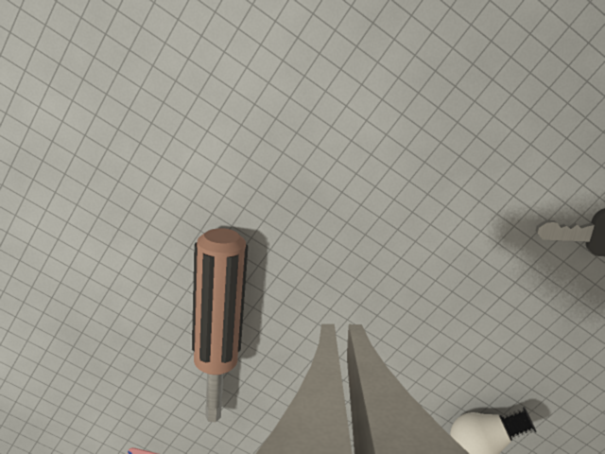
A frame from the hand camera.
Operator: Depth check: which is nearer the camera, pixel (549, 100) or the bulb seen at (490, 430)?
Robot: pixel (549, 100)
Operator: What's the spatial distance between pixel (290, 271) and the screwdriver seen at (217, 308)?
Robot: 4.0 centimetres
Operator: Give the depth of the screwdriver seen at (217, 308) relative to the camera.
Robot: 23.3 centimetres
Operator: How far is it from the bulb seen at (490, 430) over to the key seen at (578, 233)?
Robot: 11.0 centimetres
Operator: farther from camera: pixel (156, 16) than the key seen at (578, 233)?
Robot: no
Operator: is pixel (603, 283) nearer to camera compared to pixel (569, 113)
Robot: no
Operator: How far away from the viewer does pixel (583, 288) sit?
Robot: 25.1 centimetres
